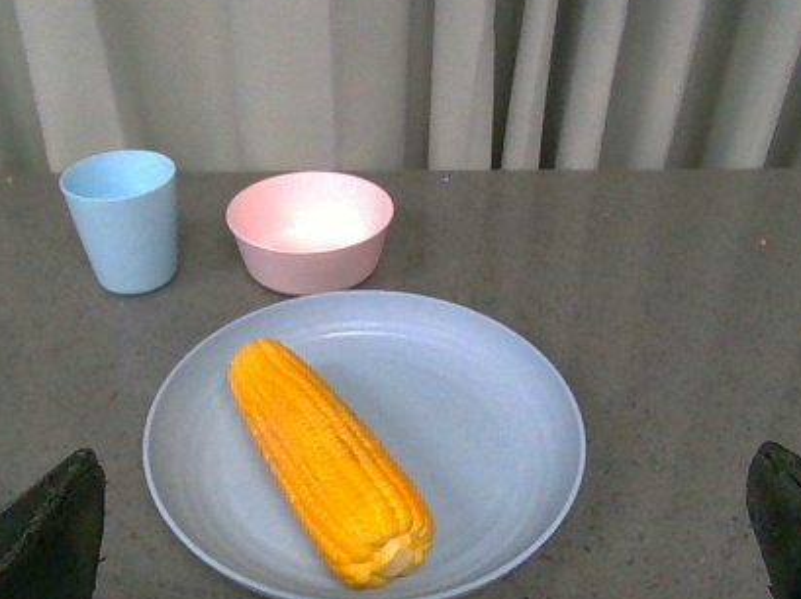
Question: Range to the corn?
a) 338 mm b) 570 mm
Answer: a

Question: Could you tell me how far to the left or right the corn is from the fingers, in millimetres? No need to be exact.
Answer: left: 10 mm

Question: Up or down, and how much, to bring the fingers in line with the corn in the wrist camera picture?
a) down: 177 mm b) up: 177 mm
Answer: a

